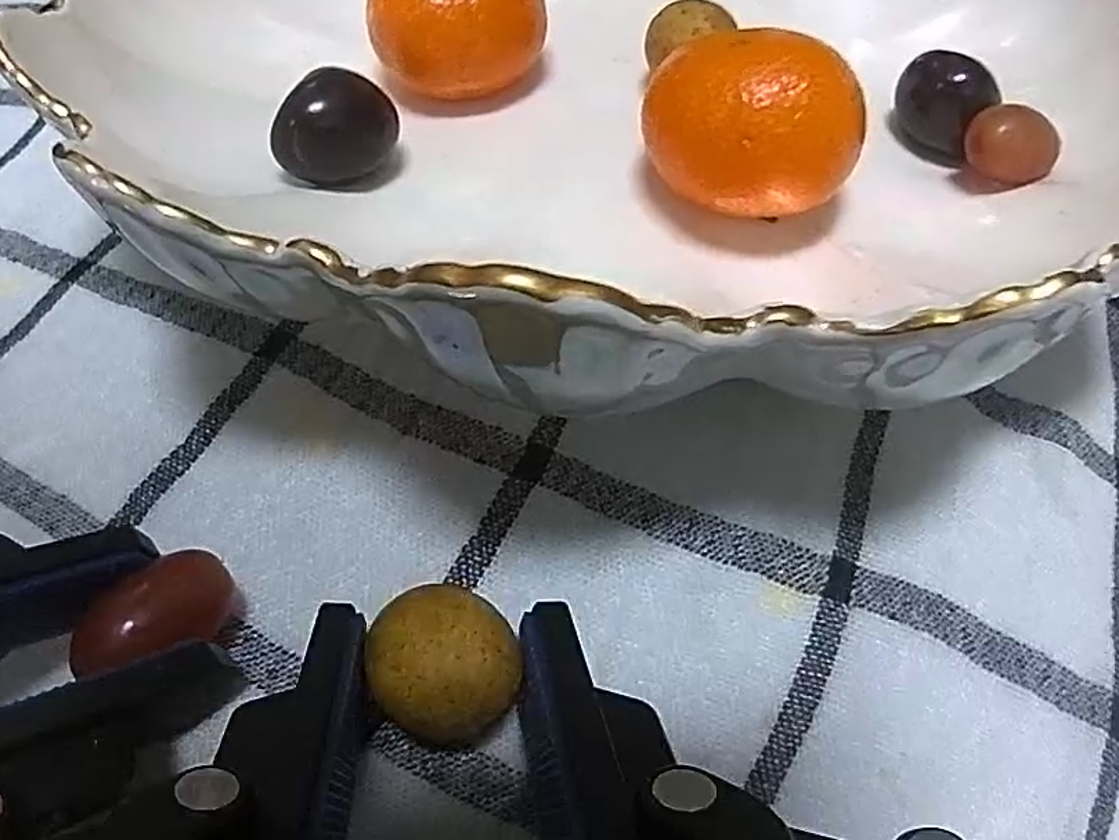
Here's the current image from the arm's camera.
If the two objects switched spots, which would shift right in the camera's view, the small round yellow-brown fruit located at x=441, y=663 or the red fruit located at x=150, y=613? the red fruit
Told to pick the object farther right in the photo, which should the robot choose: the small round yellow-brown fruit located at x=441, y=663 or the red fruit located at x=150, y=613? the small round yellow-brown fruit
